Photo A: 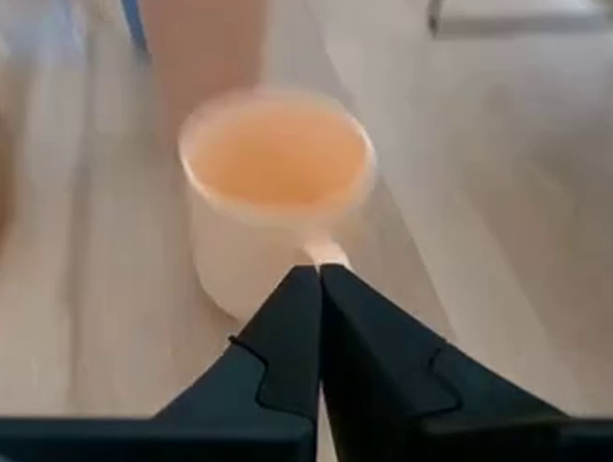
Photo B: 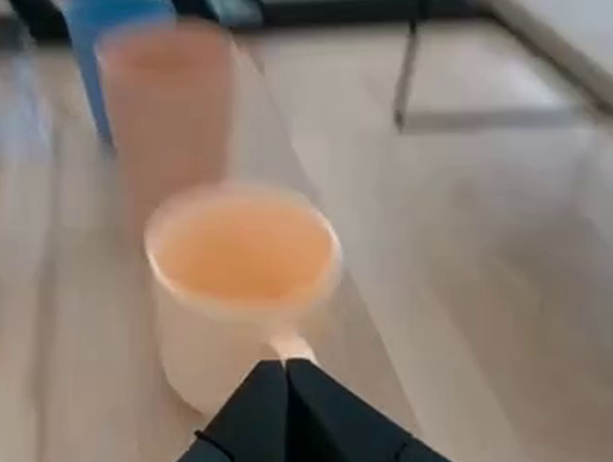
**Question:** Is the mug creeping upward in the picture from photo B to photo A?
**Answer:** Yes

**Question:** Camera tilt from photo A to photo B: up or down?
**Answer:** Up

